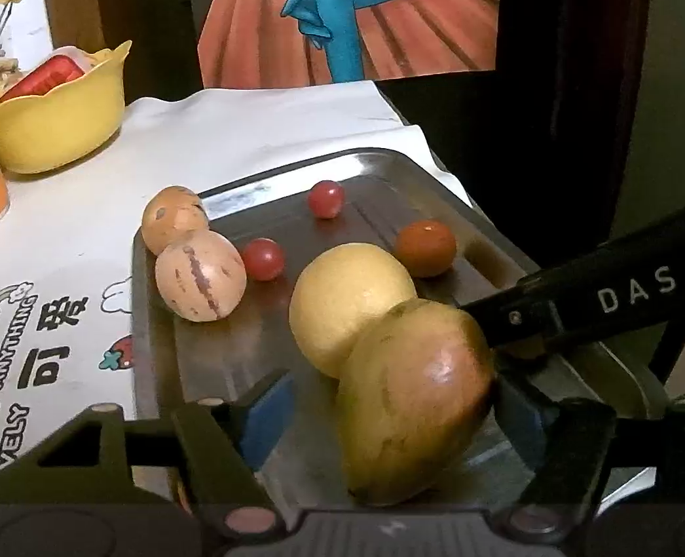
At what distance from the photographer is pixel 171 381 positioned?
222 millimetres

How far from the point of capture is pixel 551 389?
0.195 m

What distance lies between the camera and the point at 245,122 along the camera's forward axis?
51.3 centimetres

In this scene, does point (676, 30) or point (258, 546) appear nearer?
point (258, 546)

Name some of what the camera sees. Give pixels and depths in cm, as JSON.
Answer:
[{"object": "matte yellow pear", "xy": [347, 299], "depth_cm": 19.0}, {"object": "mango", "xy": [416, 403], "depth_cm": 12.8}, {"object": "white printed cloth", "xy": [62, 227], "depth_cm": 37.1}]

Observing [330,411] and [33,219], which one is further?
[33,219]

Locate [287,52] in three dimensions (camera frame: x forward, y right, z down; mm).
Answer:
(831, -109, -415)

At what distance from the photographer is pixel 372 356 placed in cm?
14.1

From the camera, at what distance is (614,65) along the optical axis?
2.384 feet

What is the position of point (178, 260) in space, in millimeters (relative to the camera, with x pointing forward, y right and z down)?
(241, -85, -9)

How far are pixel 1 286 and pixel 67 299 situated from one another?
8.2cm

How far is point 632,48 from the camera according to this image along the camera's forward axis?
66.0 cm

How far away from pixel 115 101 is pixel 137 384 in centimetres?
39.6

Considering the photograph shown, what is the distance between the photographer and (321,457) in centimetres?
18.8

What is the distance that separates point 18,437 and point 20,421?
0.011 meters

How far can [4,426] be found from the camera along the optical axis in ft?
0.674

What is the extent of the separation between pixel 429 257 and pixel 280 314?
0.277 feet

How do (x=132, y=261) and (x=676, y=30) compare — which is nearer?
(x=132, y=261)
